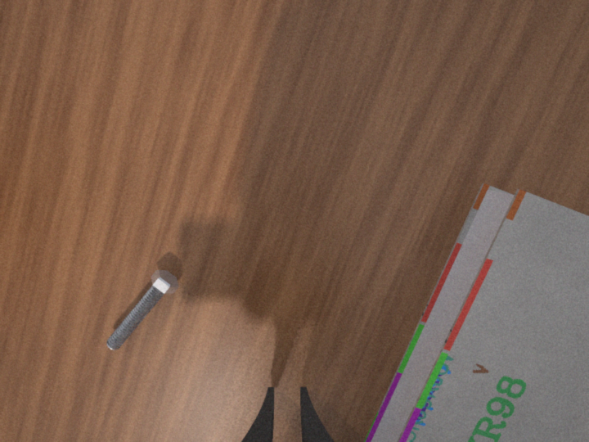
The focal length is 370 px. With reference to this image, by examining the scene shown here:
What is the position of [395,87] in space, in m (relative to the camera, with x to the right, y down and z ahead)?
(0.031, -0.042, 0.114)

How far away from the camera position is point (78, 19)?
4.24 inches

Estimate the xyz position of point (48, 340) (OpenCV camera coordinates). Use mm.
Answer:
(-85, 41, 126)

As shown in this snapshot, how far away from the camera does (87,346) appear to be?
0.13 metres

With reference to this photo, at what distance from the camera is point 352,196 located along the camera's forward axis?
0.12 meters

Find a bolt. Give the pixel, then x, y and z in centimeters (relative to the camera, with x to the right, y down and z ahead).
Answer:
(143, 307), at (-4.9, 2.8, 11.9)

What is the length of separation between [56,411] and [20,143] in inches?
3.69

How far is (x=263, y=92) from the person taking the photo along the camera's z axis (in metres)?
0.11

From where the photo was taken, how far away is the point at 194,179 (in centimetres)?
11.7

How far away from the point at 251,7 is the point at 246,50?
0.01 metres

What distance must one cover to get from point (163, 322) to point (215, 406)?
37mm

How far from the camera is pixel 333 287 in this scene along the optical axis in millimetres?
126

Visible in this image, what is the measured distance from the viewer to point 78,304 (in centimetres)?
12.4

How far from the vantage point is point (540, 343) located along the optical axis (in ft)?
0.36
